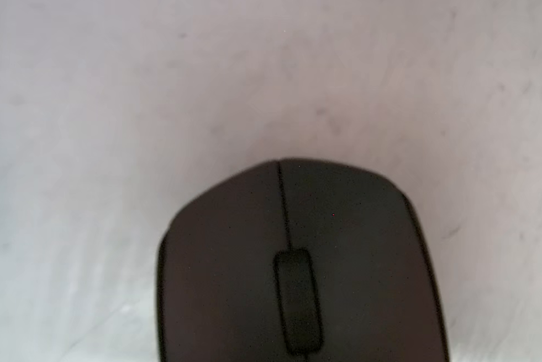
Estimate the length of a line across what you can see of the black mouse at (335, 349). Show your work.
True size ≈ 5.7 cm
Endpoints: (161, 361), (445, 343)
Size in pixels = √((445 - 161)² + (361 - 343)²) = 285 px
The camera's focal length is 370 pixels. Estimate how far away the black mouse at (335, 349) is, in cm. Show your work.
Distance = focal length × true size / size in pixels = 370 × 5.7 / 285 = 7.4 cm
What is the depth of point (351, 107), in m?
0.090
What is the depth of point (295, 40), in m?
0.086
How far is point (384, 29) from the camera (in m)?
0.086
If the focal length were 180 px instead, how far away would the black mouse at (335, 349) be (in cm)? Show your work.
Distance = focal length × true size / size in pixels = 180 × 5.7 / 285 = 3.6 cm
